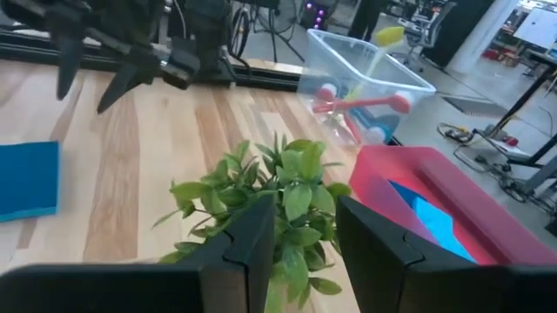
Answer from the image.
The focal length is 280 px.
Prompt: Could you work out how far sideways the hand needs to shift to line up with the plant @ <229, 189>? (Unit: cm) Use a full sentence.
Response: The arm's lateral step to align the jaws with the plant @ <229, 189> is 4.7 cm left.

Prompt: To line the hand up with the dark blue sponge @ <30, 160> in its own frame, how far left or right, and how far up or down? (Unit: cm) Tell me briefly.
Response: Move the gripper 29.9 cm left and 6.3 cm down.

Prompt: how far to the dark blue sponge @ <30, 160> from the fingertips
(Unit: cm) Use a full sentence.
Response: The dark blue sponge @ <30, 160> is located 36.9 cm from the end effector's fingertips.

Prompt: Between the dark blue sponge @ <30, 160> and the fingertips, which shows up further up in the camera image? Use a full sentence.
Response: In the camera image, the dark blue sponge @ <30, 160> appears further up.

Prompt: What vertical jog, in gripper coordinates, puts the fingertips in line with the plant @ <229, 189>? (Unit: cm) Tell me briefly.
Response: Shift 4.1 cm down.

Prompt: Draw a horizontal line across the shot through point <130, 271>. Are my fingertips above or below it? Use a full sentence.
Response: The fingertips appear above point <130, 271> in the shot.

